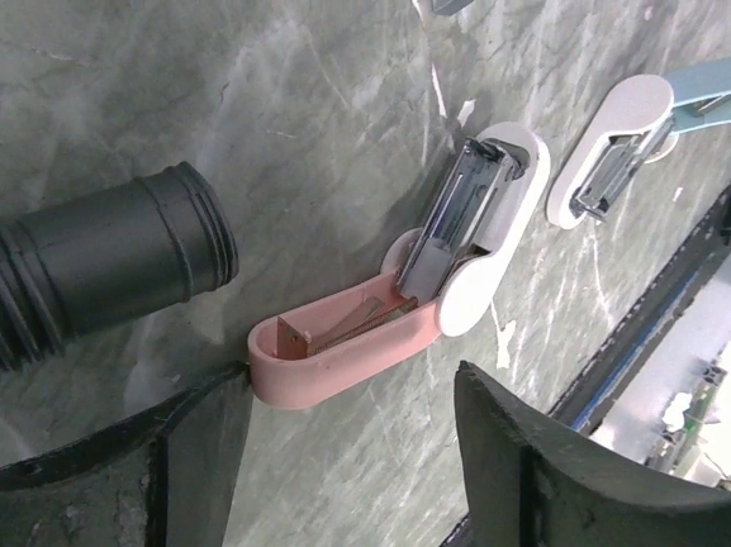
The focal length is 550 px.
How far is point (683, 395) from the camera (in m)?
0.743
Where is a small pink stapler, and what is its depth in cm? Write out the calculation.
Location: (321, 347)
Endpoints: (274, 405), (549, 163)
Size in the image = sqrt((549 - 274)^2 + (405 - 163)^2) = 366 px
True size: about 10.5 cm
Depth = focal length * true size / size in the image = 550 * 10.5 / 366 = 15.8 cm
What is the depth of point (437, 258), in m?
0.162
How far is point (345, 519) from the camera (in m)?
0.236
